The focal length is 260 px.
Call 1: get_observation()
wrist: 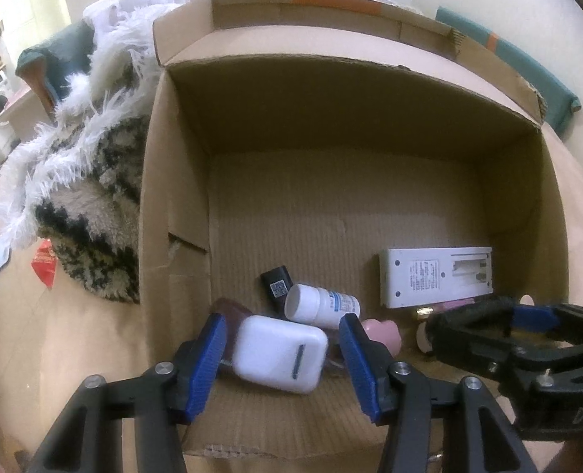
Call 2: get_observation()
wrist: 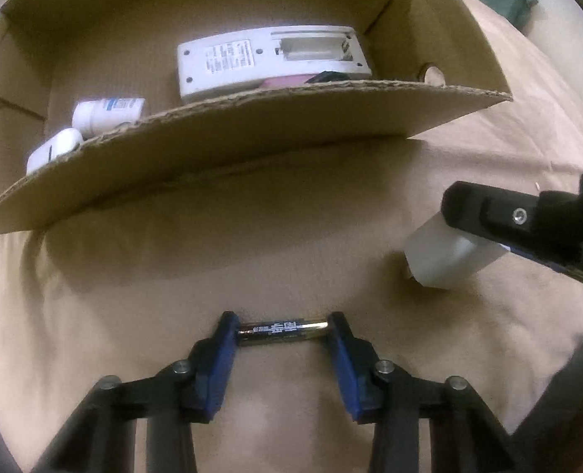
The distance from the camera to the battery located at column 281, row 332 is 108 millimetres.
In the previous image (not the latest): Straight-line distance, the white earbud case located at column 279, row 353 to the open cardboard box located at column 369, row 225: 122 millimetres.
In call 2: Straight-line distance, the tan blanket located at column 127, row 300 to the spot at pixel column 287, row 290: 85 millimetres.
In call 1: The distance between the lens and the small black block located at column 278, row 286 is 179 millimetres.
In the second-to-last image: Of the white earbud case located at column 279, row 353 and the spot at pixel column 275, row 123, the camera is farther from the spot at pixel column 275, row 123.
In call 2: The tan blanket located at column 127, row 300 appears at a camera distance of 112 millimetres.
